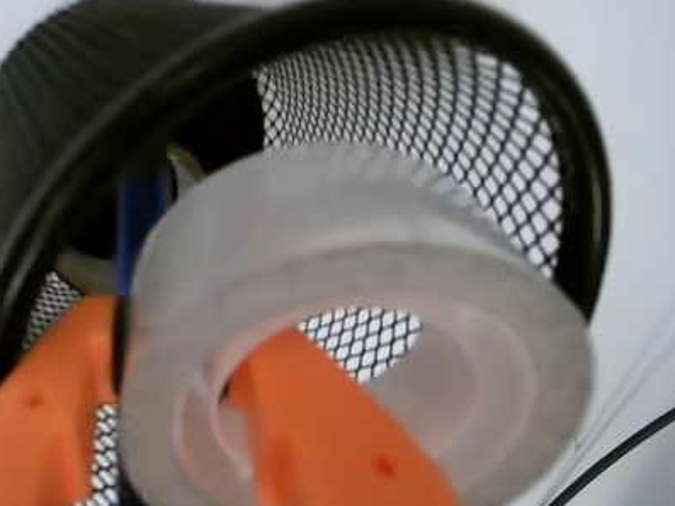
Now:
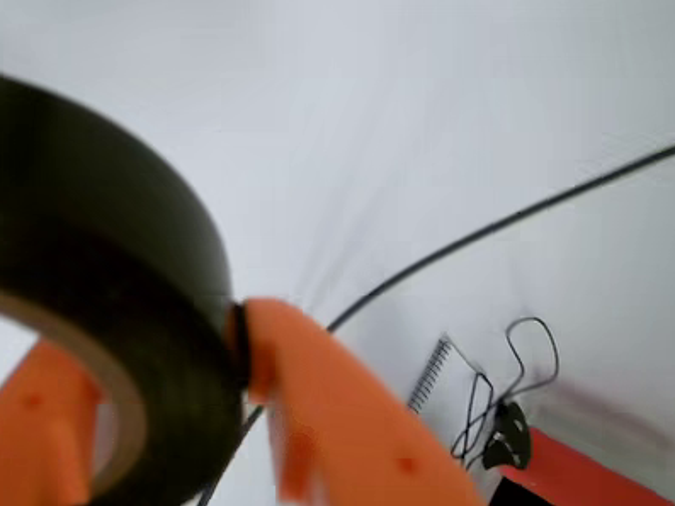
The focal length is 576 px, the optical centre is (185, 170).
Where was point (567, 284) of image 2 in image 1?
out of view
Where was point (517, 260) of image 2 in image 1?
out of view
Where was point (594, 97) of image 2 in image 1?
out of view
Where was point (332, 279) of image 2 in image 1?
out of view
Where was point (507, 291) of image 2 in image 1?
out of view
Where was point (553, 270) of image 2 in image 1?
out of view
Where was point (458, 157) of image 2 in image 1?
out of view
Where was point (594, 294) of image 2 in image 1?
out of view
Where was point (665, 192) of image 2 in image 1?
out of view
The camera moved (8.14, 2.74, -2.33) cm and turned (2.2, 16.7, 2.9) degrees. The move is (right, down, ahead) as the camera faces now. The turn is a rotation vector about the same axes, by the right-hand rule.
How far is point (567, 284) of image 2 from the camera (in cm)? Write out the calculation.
Match in image 1: out of view, so can't triangulate
Depth ≈ 67.2 cm
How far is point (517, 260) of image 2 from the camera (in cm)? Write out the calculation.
Match in image 1: out of view, so can't triangulate
Depth ≈ 69.5 cm
